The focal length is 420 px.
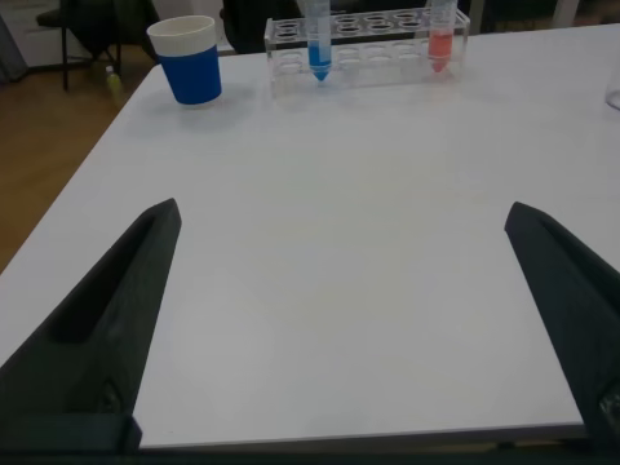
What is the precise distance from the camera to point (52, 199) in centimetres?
166.1

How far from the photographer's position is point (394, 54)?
0.584 meters

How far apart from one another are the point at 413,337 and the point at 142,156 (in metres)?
0.332

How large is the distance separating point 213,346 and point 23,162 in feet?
6.904

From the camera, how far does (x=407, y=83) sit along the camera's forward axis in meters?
0.521

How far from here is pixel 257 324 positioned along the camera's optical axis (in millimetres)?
272

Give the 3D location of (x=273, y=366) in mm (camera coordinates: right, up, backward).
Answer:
(-22, -80, -250)

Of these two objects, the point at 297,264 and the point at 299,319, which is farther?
the point at 297,264

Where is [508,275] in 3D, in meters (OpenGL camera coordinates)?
(0.137, -0.030, -0.286)

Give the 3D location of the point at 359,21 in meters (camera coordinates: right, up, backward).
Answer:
(0.062, 0.265, -0.519)

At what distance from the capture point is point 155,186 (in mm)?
396

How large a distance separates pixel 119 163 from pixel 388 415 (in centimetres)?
35.9

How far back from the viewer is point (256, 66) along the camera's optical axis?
59.6 cm

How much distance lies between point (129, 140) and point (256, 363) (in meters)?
0.329

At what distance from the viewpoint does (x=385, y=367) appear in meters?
0.243

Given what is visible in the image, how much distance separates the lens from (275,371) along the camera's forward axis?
0.811 ft

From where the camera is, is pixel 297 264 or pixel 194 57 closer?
pixel 297 264

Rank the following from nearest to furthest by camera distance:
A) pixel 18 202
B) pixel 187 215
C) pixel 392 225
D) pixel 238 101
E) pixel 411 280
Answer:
pixel 411 280 < pixel 392 225 < pixel 187 215 < pixel 238 101 < pixel 18 202

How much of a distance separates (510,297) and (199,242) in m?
0.232

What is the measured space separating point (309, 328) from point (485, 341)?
4.23 inches

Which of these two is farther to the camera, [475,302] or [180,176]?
[180,176]

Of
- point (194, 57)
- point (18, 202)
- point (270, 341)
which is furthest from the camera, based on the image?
point (18, 202)

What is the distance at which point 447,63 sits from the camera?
1.686 ft
